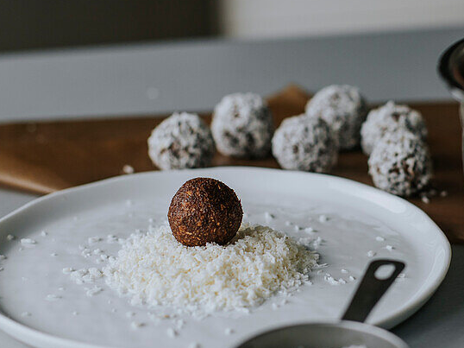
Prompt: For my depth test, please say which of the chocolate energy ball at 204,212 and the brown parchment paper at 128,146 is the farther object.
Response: The brown parchment paper.

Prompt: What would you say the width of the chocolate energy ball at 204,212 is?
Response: About 3.2 centimeters.

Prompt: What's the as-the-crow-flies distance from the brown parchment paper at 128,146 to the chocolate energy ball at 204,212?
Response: About 18.7 centimeters.

